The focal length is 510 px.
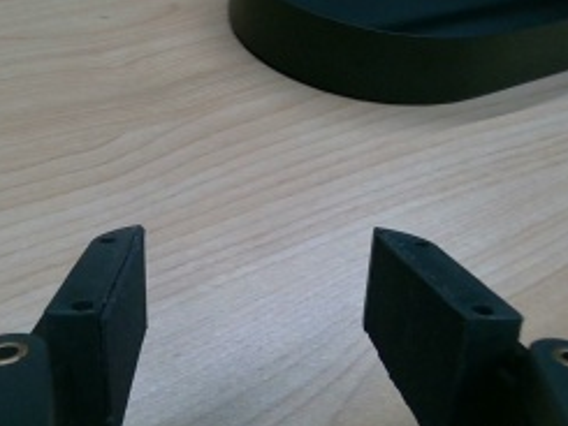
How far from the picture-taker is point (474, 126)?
0.224 metres

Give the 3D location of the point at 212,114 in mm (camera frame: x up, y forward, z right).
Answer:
(40, 207, -30)

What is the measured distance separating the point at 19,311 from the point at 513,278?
15.1 cm

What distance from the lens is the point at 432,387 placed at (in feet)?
0.264

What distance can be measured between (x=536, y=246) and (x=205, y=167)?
11.6 cm

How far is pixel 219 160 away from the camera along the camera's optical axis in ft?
0.618

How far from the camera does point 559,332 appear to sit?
0.515 feet

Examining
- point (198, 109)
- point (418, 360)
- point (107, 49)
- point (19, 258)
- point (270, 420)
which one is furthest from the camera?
point (107, 49)

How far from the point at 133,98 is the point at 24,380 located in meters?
0.170

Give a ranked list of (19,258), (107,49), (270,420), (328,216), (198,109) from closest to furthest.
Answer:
(270,420), (19,258), (328,216), (198,109), (107,49)

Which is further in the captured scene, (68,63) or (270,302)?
(68,63)

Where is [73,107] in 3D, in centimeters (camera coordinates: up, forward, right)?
(4.4, 19.8, -8.7)

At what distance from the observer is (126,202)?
6.58 inches

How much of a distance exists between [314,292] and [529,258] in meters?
0.074

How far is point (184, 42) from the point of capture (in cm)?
24.3

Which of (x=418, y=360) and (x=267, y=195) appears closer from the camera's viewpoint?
(x=418, y=360)

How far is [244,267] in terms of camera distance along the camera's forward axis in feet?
0.512

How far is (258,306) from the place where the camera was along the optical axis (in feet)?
0.482

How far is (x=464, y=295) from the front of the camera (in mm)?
79

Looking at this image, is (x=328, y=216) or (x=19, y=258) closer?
(x=19, y=258)

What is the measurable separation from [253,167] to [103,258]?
0.110m

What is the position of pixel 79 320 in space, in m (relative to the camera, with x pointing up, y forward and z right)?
(-0.015, 0.066, -0.028)
